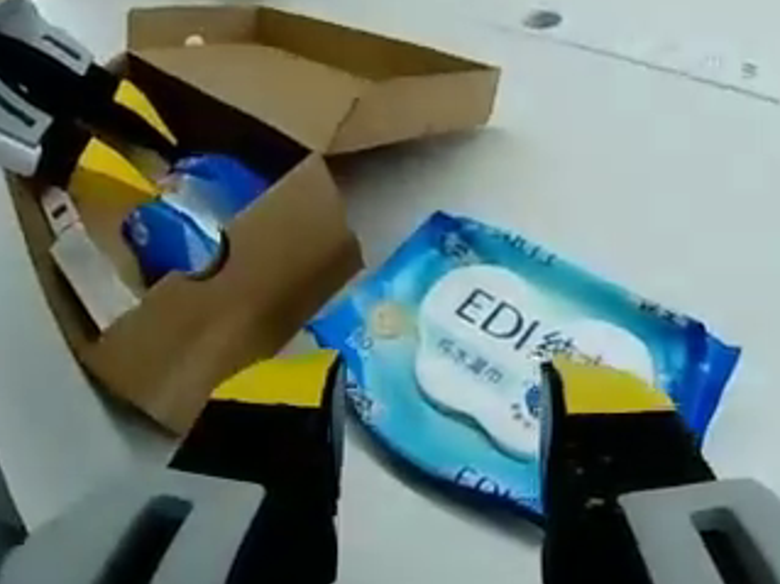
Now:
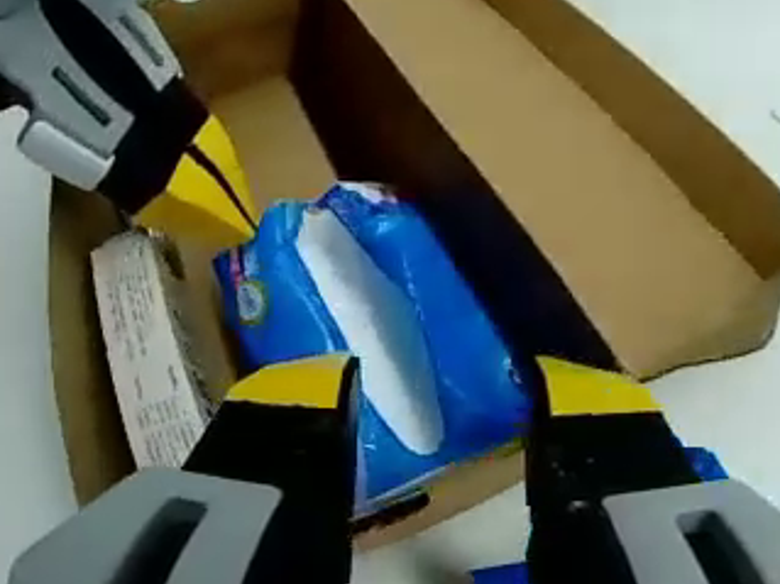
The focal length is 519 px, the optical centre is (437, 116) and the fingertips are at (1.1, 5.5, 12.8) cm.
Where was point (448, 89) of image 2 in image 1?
[243, 92]
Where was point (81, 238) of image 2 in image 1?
[40, 245]
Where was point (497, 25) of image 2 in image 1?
[272, 53]
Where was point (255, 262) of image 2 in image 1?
[139, 214]
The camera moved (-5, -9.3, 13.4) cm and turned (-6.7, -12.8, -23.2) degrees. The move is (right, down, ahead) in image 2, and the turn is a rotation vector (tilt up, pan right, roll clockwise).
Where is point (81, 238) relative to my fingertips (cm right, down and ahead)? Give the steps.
In image 1: (40, 245)
Lens distortion: too large to triangulate
Estimated depth: about 17.2 cm
Right of the camera: about -14.6 cm
Down from the camera: about 5.0 cm
From the fingertips = (right, down, depth) - fingertips = (-14.6, 5.0, 17.2) - (1.1, 5.5, 12.8) = (-15.7, -0.5, 4.4) cm
Between the fingers? no
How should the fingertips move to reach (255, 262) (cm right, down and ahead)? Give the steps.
In image 1: (139, 214)
Lens distortion: too large to triangulate
Estimated depth: about 18.0 cm
Right of the camera: about -6.8 cm
Down from the camera: about 5.5 cm
From the fingertips = (right, down, depth) - fingertips = (-6.8, 5.5, 18.0) - (1.1, 5.5, 12.8) = (-7.9, 0.0, 5.2) cm
Between the fingers? no
